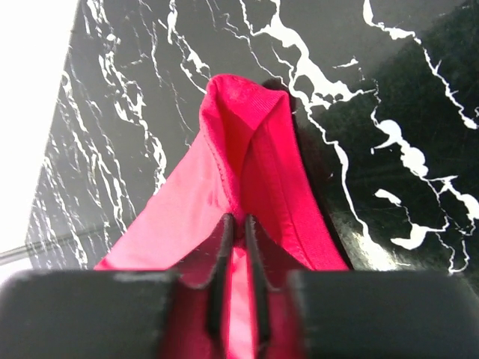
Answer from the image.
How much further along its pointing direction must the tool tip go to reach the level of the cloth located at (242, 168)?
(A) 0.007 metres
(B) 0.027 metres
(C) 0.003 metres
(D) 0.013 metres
B
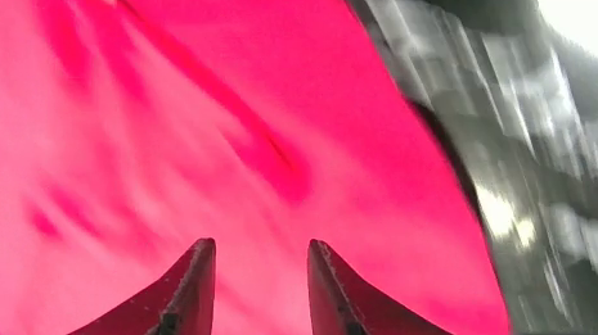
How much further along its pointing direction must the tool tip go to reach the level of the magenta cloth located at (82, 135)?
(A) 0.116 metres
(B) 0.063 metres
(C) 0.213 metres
A
